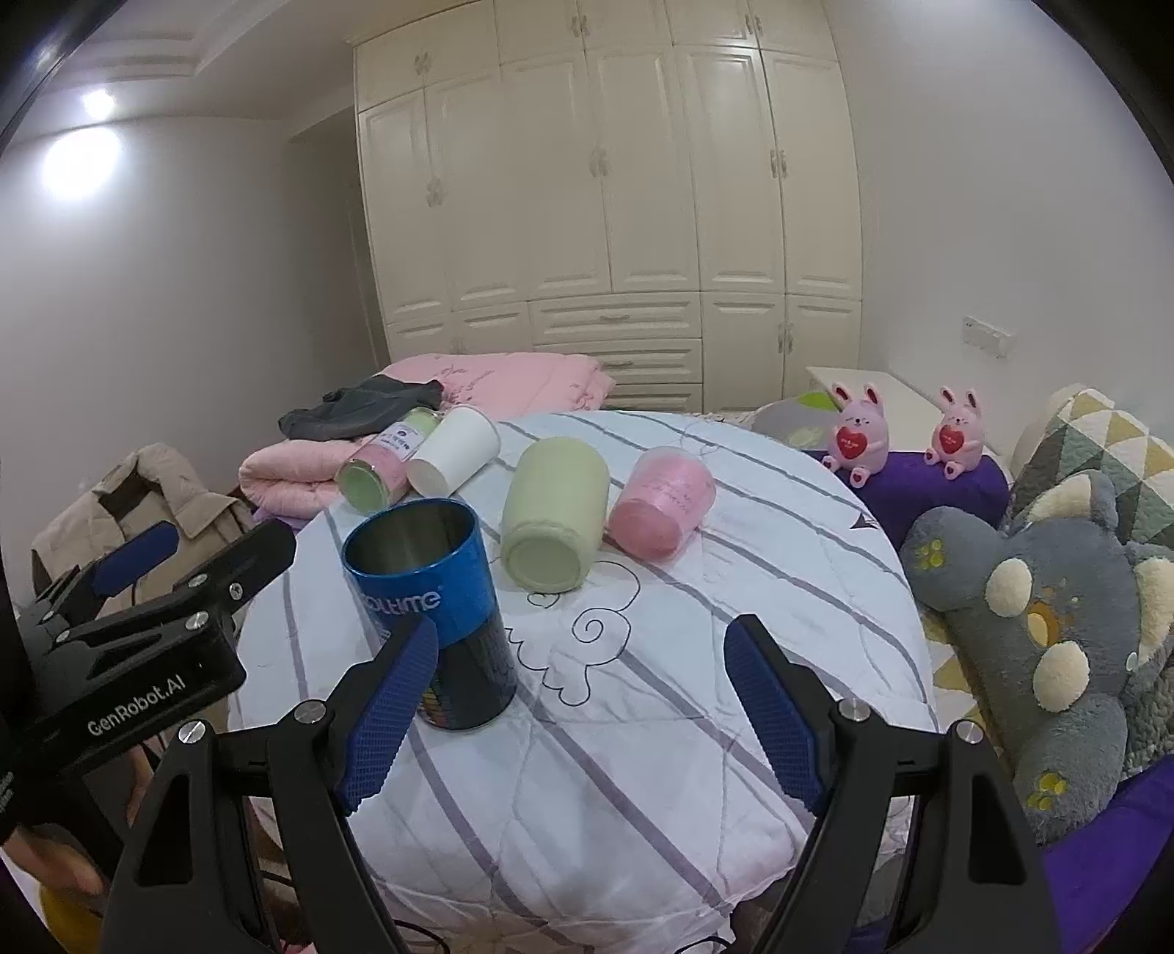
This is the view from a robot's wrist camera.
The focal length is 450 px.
- Which of the green-lidded jar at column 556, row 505 or the blue cup at column 450, row 577 could a straight wire from the camera reach using the shorter length?
A: the green-lidded jar B: the blue cup
- B: the blue cup
- If you subtract the horizontal image position of the pink cup at column 670, row 488 from that of the blue cup at column 450, row 577, measured from the left edge, is the result positive?
A: yes B: no
- B: no
- If a robot mixed up left and right and fetched what it thought was the left one of the blue cup at column 450, row 577 and the pink cup at column 670, row 488 in this image, which would it bring, the blue cup at column 450, row 577 or the pink cup at column 670, row 488?
A: the pink cup B: the blue cup
- A: the pink cup
- If the green-lidded jar and the white cup at column 467, row 439 were towed in a line straight toward the camera, would the green-lidded jar be in front?
A: no B: yes
- B: yes
